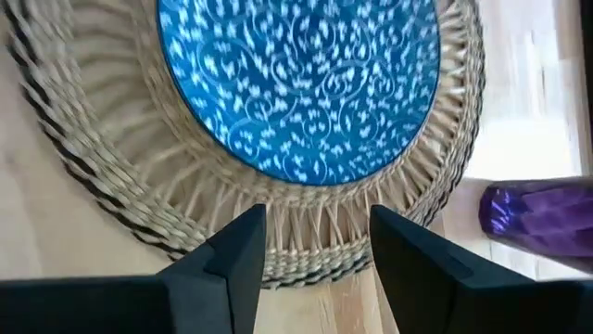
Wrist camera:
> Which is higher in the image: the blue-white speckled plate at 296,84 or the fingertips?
the blue-white speckled plate at 296,84
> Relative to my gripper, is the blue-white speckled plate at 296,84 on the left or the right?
left
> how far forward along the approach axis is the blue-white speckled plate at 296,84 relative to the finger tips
12.4 cm
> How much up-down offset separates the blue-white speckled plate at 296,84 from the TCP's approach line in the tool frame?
up: 3.6 cm
